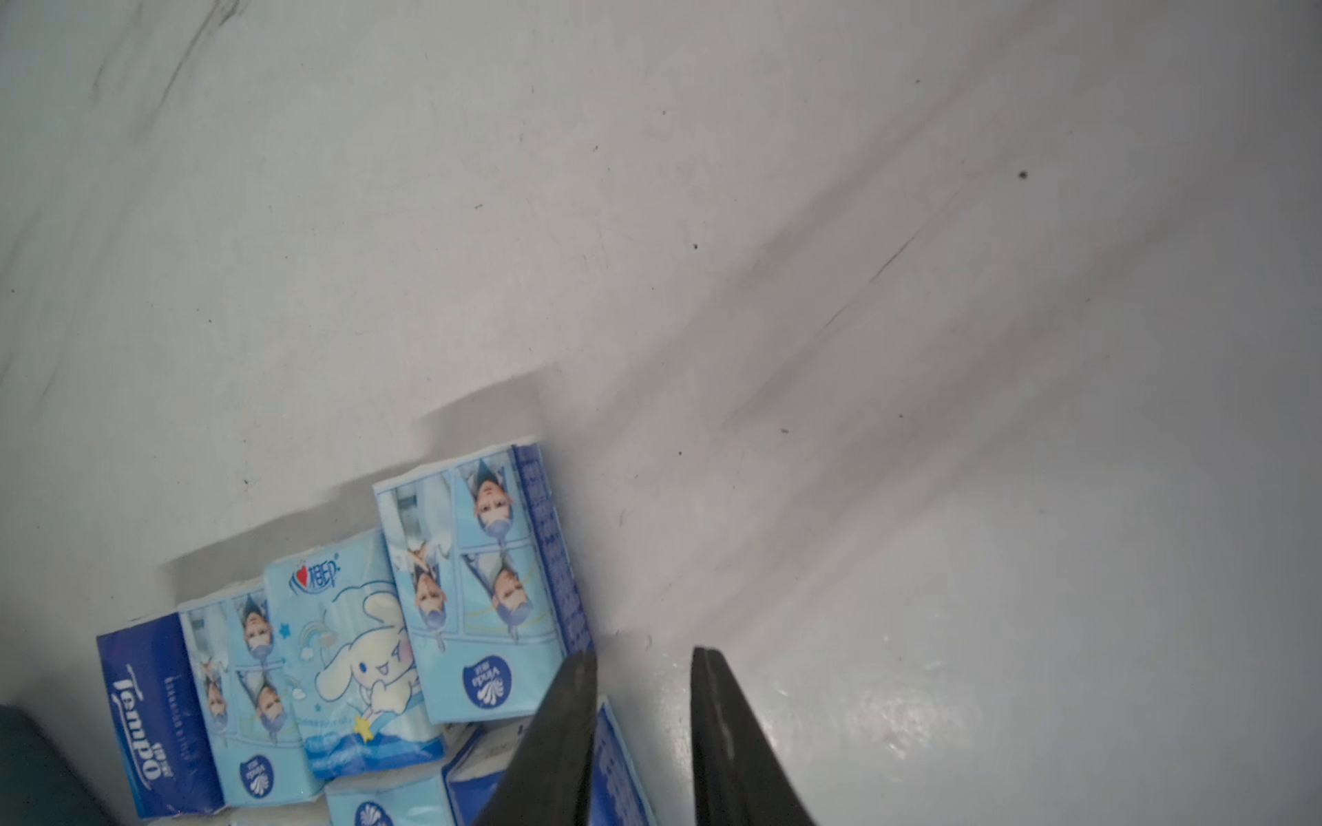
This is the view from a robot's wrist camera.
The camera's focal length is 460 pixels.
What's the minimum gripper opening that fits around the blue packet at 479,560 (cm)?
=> 5.3
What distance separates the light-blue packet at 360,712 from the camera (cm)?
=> 15.2
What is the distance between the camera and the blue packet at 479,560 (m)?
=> 0.136
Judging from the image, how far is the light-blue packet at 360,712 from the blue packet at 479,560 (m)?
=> 0.070
